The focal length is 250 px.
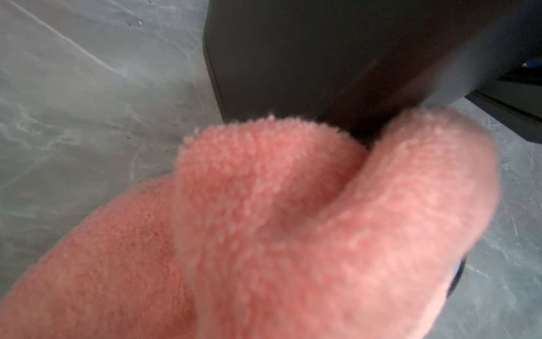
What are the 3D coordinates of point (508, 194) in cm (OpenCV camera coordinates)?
(23.2, 2.3, 23.8)

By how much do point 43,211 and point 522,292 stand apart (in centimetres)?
33.7

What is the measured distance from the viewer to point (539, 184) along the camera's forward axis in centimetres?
26.8

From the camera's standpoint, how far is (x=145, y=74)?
12.7 centimetres

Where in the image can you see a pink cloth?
[309,237]

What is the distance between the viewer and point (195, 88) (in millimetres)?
136

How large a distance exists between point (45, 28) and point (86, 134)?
0.169ft

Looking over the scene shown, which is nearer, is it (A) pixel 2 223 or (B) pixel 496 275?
(A) pixel 2 223

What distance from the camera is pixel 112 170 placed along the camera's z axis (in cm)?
11.2

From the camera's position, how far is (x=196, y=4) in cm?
14.8

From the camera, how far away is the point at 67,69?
0.374ft

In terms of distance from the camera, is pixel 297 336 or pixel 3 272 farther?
pixel 3 272

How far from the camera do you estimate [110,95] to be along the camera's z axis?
0.12 m

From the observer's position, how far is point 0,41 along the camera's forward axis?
10.6 centimetres

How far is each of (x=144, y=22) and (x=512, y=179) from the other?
0.34 metres

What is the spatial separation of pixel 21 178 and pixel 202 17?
11.8 cm

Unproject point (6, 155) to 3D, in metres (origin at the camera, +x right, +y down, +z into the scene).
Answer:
(-0.105, -0.005, 0.099)

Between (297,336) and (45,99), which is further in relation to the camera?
(45,99)
